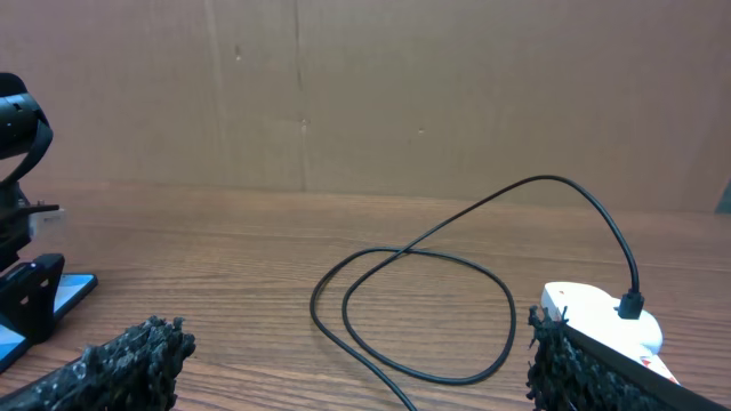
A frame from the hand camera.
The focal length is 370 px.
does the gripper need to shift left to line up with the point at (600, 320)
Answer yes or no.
No.
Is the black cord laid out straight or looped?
Looped.
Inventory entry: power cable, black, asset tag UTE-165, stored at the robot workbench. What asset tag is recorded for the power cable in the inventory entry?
UTE-165
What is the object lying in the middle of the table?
It is a black cable.
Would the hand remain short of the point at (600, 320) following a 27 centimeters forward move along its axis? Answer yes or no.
No.
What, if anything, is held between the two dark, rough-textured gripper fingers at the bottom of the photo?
The gripper is not holding anything between its fingers.
